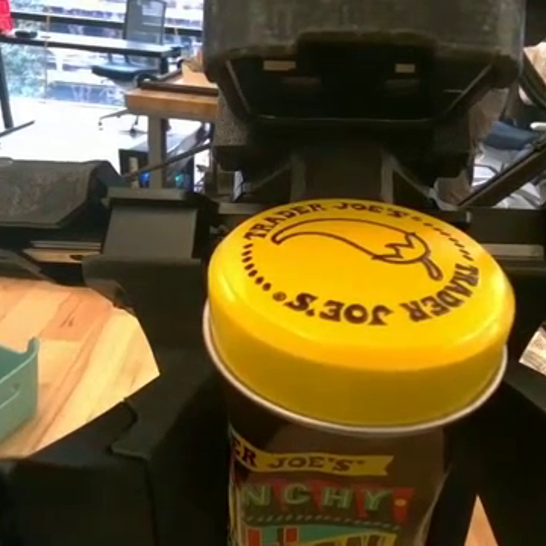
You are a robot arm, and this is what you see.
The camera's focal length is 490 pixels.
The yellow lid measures 44 mm across.
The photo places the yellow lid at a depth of 69 mm.
